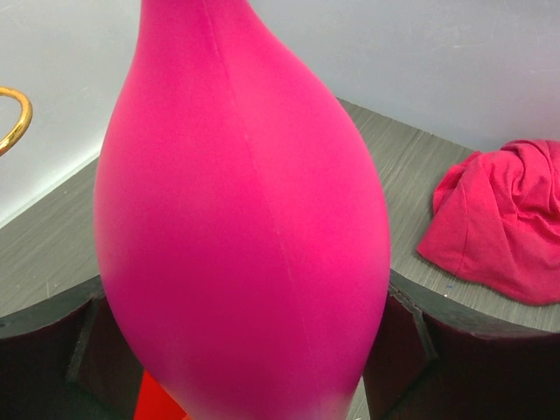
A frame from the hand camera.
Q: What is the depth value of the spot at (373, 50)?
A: 64.0 centimetres or so.
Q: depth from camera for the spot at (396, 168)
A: About 59.3 centimetres.
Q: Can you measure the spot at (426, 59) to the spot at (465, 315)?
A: It's about 60.8 centimetres.
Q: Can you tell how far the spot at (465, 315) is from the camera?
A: It's roughly 8.4 centimetres from the lens.
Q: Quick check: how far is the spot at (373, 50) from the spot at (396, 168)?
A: approx 21.0 centimetres
